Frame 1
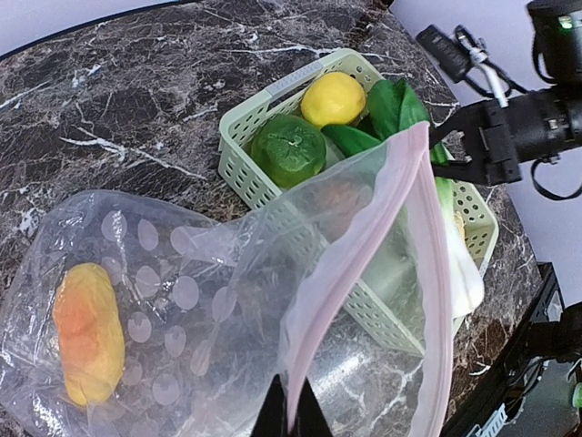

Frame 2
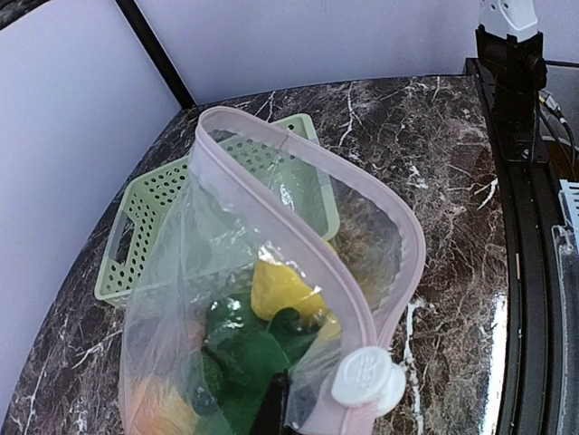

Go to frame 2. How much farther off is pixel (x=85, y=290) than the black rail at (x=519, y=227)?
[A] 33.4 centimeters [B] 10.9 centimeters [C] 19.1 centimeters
[C] 19.1 centimeters
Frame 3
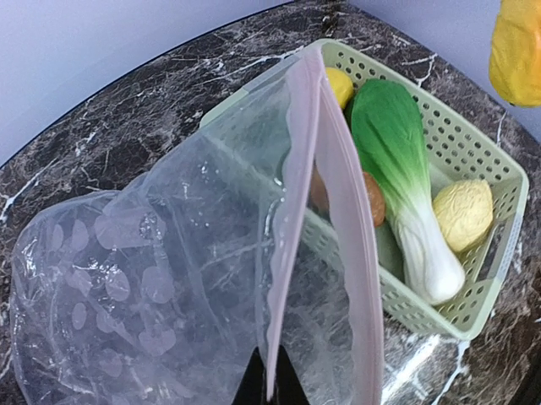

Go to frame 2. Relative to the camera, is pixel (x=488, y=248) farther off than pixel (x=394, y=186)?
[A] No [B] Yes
[A] No
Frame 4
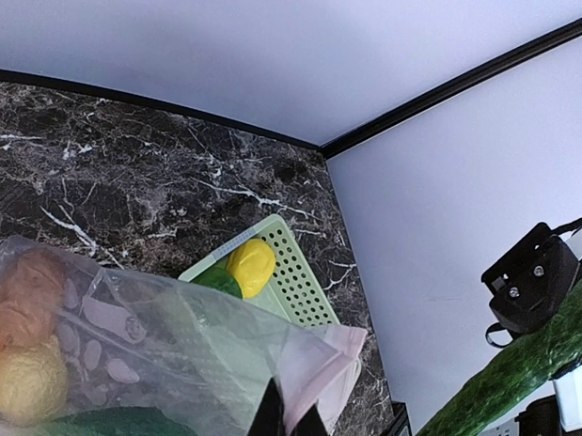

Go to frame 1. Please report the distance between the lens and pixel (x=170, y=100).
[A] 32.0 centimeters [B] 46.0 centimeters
[A] 32.0 centimeters
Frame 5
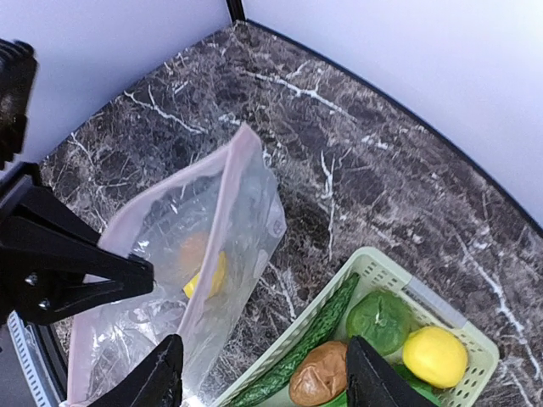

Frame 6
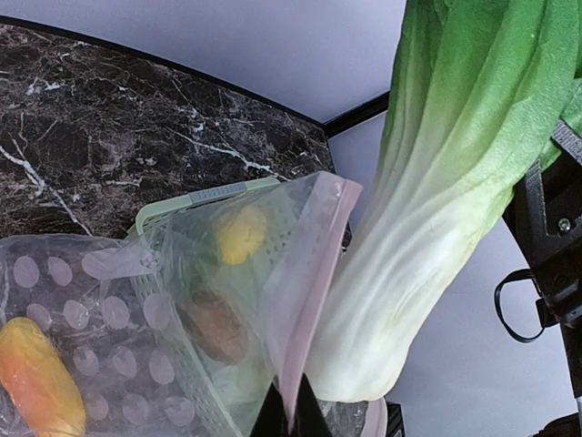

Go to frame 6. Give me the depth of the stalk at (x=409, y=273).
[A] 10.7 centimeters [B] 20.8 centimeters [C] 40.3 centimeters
[A] 10.7 centimeters
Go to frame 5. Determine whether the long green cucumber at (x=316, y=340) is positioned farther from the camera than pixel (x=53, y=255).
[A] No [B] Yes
[B] Yes
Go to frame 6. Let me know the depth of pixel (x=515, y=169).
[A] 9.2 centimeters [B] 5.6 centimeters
[A] 9.2 centimeters
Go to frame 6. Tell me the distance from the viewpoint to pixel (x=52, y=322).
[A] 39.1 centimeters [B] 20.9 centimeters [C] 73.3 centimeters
[B] 20.9 centimeters
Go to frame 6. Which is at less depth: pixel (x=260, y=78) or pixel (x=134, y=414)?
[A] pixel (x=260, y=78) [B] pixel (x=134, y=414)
[B] pixel (x=134, y=414)
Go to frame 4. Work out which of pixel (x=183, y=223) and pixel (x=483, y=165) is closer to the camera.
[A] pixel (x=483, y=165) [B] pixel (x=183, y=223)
[B] pixel (x=183, y=223)
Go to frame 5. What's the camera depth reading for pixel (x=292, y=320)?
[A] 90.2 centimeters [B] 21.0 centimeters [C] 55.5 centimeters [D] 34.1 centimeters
[D] 34.1 centimeters
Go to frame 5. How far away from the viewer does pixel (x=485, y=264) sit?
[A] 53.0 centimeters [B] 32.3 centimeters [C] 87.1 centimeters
[B] 32.3 centimeters
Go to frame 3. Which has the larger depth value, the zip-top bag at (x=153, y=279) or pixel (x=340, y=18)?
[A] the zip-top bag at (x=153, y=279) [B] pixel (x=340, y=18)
[B] pixel (x=340, y=18)
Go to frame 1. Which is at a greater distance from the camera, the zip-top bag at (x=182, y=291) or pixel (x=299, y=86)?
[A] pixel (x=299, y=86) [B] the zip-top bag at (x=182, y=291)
[A] pixel (x=299, y=86)
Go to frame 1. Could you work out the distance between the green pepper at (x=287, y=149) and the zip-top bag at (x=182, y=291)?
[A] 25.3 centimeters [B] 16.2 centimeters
[B] 16.2 centimeters
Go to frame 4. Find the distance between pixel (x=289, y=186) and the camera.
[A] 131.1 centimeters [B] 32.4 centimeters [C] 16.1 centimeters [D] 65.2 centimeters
[D] 65.2 centimeters
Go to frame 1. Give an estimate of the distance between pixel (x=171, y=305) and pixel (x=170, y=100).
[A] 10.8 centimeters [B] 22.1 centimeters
[B] 22.1 centimeters
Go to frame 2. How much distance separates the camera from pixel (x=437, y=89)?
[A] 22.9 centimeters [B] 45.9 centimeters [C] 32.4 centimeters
[B] 45.9 centimeters
